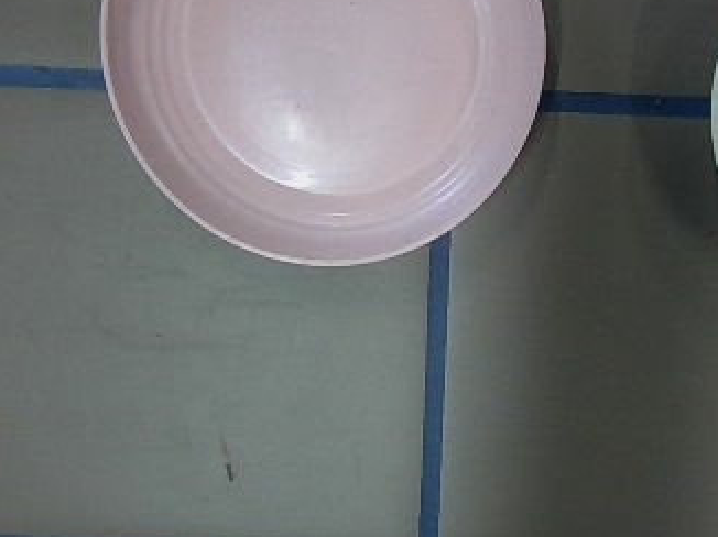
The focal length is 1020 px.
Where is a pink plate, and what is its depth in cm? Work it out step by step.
Pixel: (322, 23)
Edge pixels: (102, 38), (542, 38)
Apparent size = 542 - 102 = 440 px
True size ~ 19.8 cm
Depth = focal length * true size / apparent size = 1020 * 19.8 / 440 = 45.9 cm
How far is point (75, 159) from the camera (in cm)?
49.3
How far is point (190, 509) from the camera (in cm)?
52.5
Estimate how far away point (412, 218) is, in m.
0.483
